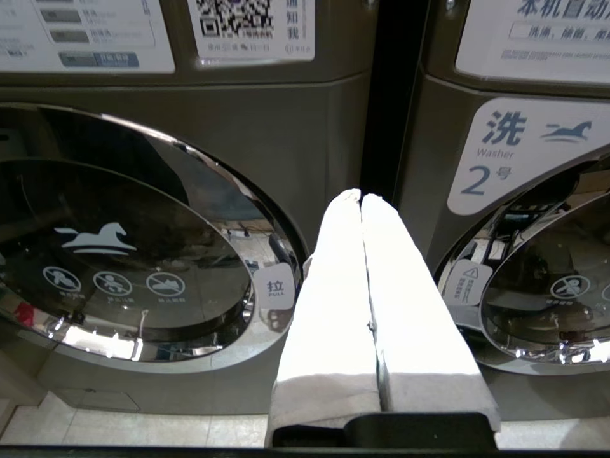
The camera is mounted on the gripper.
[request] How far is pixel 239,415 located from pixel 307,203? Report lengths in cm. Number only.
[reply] 72.5
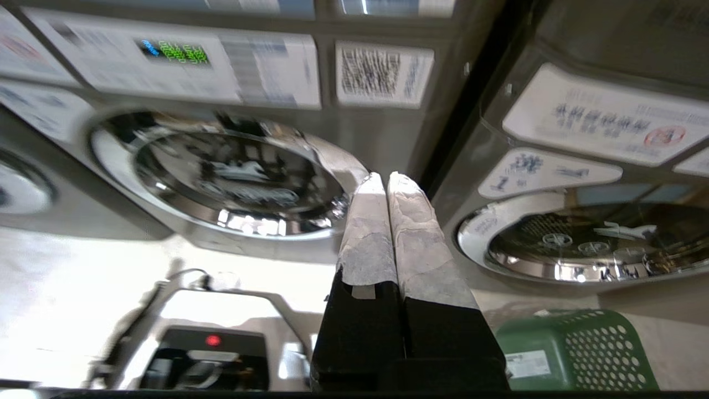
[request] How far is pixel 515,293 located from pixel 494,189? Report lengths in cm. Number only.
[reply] 79.6
